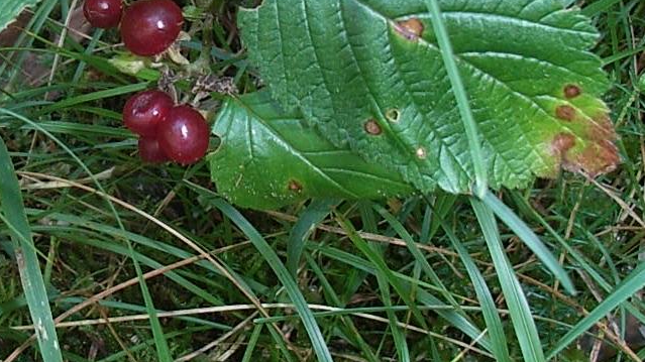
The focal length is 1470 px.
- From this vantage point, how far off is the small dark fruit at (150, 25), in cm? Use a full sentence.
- Looking through the camera, the small dark fruit at (150, 25) is about 22.4cm away.
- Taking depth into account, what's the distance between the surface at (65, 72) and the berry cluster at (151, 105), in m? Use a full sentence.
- The straight-line distance between the surface at (65, 72) and the berry cluster at (151, 105) is 0.053m.
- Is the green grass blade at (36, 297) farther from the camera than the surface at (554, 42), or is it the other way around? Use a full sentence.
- Of the two, the green grass blade at (36, 297) and the surface at (554, 42), the farther is the green grass blade at (36, 297).
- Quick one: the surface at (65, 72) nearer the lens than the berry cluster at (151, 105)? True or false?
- false
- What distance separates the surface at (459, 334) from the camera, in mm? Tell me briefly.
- From the lens, the surface at (459, 334) is about 262mm away.
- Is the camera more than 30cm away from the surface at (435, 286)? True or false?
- false
